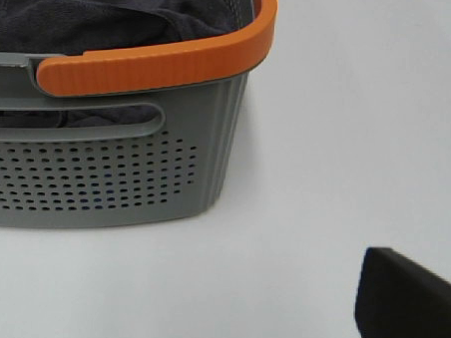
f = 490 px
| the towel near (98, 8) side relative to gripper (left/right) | Left |
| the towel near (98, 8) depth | 39.7 cm |
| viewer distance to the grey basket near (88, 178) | 35.1 cm |
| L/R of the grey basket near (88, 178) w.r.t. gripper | Left |
